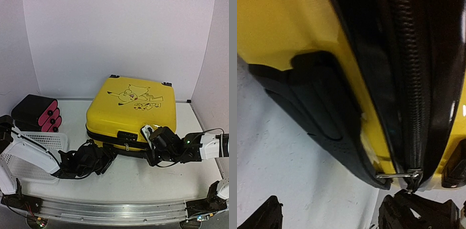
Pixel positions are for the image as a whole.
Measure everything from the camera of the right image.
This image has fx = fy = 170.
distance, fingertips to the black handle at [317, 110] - 0.058 meters.
